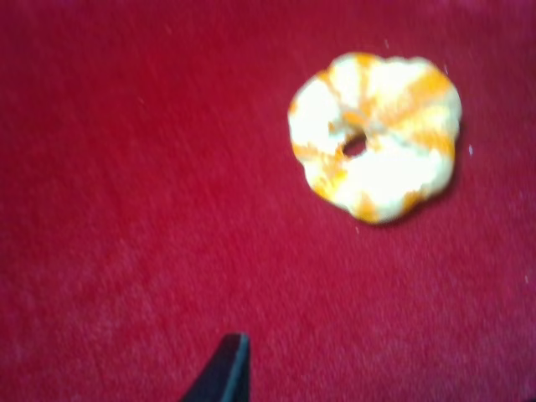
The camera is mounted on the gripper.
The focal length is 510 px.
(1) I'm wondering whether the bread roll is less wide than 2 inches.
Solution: No
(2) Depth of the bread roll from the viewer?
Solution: 12.6 inches
